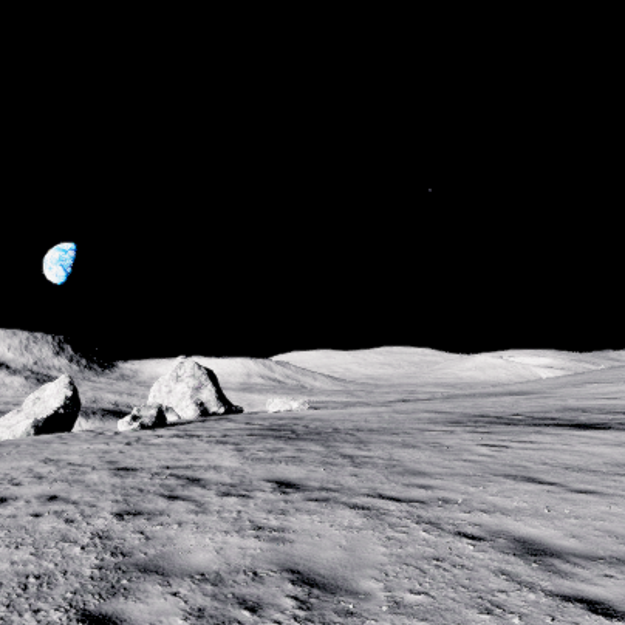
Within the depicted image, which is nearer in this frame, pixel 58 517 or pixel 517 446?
pixel 58 517

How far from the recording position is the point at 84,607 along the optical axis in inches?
171

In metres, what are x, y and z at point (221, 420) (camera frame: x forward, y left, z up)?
(28.27, 5.36, -6.20)

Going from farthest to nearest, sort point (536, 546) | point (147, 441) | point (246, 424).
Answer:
1. point (246, 424)
2. point (147, 441)
3. point (536, 546)

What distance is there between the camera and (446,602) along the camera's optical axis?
4.59m

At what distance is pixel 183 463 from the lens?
11.6 metres

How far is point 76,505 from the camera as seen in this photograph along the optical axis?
7.70 meters

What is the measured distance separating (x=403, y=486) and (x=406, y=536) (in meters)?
2.49

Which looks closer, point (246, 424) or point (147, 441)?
point (147, 441)

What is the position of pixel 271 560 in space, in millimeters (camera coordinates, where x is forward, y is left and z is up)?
(5431, 483, -2653)

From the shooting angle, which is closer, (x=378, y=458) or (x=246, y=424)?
(x=378, y=458)

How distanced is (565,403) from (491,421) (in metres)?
9.33

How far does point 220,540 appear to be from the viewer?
6031 mm

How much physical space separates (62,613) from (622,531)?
625 cm

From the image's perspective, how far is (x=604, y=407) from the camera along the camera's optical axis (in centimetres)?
2259

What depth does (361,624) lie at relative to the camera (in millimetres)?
4176

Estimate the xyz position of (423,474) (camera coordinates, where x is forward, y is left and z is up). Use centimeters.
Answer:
(974, -197, -303)

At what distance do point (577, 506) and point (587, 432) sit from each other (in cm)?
836

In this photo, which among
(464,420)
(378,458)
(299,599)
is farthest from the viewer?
(464,420)

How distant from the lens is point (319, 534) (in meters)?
6.23

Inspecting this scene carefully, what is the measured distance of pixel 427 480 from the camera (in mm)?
9185

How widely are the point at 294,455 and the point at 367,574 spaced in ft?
23.0

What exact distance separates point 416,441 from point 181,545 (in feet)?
29.5
